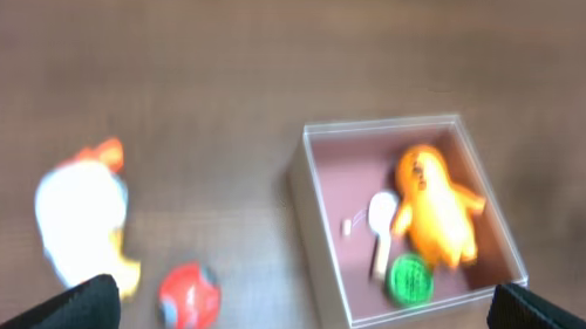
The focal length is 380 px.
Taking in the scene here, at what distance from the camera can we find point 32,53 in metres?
0.48

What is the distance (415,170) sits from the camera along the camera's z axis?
17.02 inches

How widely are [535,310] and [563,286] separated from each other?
0.51 meters

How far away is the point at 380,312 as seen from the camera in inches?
16.22

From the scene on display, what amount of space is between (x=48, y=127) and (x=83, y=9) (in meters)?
0.19

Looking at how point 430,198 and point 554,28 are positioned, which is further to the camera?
point 554,28

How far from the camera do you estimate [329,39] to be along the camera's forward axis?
58.6cm

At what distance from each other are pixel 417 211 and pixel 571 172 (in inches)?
12.25

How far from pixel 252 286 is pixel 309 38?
37.4cm

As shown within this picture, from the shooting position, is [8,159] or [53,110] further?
[53,110]

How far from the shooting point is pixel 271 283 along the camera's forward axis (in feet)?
1.33

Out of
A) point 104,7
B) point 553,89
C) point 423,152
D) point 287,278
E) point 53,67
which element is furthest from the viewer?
point 553,89

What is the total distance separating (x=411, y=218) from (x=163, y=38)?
0.40 meters

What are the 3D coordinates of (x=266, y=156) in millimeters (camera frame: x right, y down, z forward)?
(-32, -10, 474)

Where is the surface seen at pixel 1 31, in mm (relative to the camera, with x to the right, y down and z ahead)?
(-364, -167, 484)

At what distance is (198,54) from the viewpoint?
1.725 ft

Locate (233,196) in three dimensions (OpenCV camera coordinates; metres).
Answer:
(-0.068, 0.036, 0.443)

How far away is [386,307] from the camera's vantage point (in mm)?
415

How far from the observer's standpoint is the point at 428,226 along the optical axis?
1.363 feet

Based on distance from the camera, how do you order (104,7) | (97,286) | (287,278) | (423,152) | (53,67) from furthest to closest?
(104,7) → (53,67) → (423,152) → (287,278) → (97,286)

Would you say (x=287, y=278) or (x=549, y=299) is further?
(x=549, y=299)

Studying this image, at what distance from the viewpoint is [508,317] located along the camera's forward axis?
0.281 ft

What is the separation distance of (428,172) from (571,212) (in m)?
0.27
